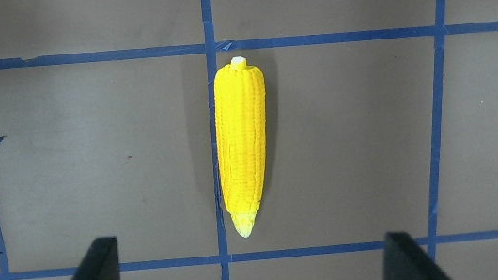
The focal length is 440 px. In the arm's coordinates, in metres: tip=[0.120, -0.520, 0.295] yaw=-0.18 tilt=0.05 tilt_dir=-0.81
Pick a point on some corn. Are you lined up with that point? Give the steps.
Corn: at (238, 81)
Spot straight below the gripper: (220, 112)
Error right in the picture ≈ 0.017 m
Error up in the picture ≈ 0.031 m
Picture right, in the arm's axes = (cos(yaw), sin(yaw)) = (cos(-0.18), sin(-0.18)) = (0.984, -0.179)
Picture up, in the arm's axes = (-sin(yaw), cos(yaw)) = (0.179, 0.984)
Move = error right × picture right + error up × picture up = 0.017 × (0.984, -0.179) + 0.031 × (0.179, 0.984) = (0.022, 0.027) m
Goal = tip + move = (0.120, -0.520) + (0.022, 0.027) = (0.142, -0.493) m
Distance to move = √(0.022² + 0.027²) = 0.035 m
Lined up (within 0.02 m)? 0.035 ≥ 0.02, so no
